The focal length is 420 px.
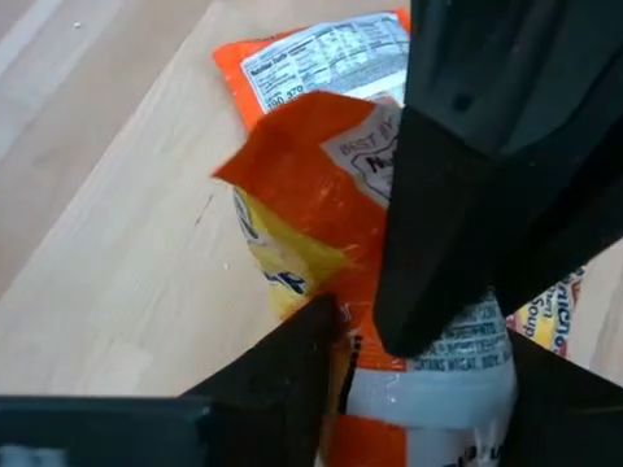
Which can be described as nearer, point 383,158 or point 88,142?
point 383,158

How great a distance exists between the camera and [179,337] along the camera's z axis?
271mm

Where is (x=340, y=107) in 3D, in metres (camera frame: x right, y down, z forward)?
(0.006, -0.026, 0.085)

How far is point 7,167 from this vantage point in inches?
10.94

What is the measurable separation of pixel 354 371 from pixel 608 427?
0.132 feet

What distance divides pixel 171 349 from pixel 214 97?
0.17 metres

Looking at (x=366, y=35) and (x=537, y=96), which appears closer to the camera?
(x=537, y=96)

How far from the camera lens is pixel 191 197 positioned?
288 mm

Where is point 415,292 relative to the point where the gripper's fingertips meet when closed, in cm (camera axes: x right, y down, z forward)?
(-0.4, -1.2, -5.0)

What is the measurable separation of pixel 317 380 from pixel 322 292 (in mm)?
26

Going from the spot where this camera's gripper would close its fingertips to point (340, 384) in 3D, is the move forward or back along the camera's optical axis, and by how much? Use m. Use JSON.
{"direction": "back", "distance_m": 0.028}

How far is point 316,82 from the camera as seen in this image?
0.28 m

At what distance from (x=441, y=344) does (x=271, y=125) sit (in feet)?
0.17

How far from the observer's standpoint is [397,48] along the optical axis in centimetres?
28.4

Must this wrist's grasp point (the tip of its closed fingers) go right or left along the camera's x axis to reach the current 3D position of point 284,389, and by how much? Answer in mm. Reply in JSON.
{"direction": "left", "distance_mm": 22}

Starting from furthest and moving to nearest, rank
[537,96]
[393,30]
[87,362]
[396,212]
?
[393,30]
[87,362]
[396,212]
[537,96]

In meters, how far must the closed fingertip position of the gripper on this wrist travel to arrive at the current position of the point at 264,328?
0.18

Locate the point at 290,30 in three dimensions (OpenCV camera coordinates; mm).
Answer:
(-16, -153, 319)

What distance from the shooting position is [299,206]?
88 millimetres

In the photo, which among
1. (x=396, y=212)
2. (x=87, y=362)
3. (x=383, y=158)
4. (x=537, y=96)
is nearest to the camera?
(x=537, y=96)

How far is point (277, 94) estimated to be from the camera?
286mm

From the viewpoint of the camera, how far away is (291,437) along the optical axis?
0.209 feet

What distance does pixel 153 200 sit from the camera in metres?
0.28

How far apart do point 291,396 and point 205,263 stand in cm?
22.8

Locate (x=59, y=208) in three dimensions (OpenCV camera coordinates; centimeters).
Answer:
(-15.9, -1.6, 27.7)

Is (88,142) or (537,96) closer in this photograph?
(537,96)
